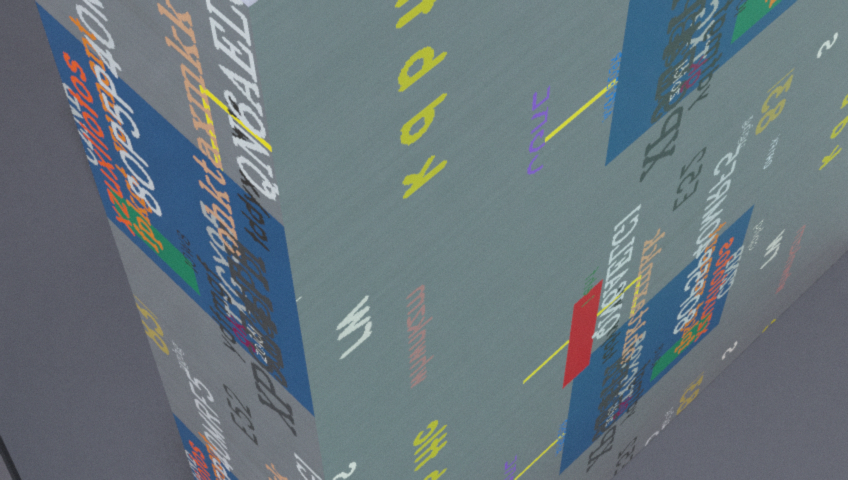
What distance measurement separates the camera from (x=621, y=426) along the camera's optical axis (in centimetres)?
42.7

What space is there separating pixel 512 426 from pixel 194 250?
11.7 centimetres

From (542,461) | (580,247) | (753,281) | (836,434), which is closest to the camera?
(580,247)

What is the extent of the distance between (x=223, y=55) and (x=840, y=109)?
0.23m

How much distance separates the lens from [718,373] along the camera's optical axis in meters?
0.47

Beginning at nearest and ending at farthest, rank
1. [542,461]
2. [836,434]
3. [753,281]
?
1. [542,461]
2. [753,281]
3. [836,434]

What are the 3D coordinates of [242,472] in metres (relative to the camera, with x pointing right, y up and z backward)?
(-0.038, -0.048, -0.340)

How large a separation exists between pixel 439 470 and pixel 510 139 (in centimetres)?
10.4

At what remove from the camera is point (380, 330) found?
0.866ft

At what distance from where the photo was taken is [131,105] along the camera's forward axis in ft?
0.77

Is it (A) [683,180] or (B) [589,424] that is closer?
(A) [683,180]

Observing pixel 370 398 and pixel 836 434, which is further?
pixel 836 434

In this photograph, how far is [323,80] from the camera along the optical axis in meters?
0.20

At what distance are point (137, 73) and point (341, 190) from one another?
0.105 feet

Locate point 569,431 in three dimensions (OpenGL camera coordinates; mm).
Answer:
(35, -46, -391)

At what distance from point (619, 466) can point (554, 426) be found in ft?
0.27

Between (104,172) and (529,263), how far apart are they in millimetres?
78

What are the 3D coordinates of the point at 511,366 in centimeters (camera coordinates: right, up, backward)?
(1.7, -2.5, -32.6)

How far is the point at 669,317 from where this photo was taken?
39.2 cm

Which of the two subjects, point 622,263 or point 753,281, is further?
point 753,281

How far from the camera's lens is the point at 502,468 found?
0.37m

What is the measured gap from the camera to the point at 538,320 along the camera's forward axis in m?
0.32

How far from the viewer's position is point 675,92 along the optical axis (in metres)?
0.29
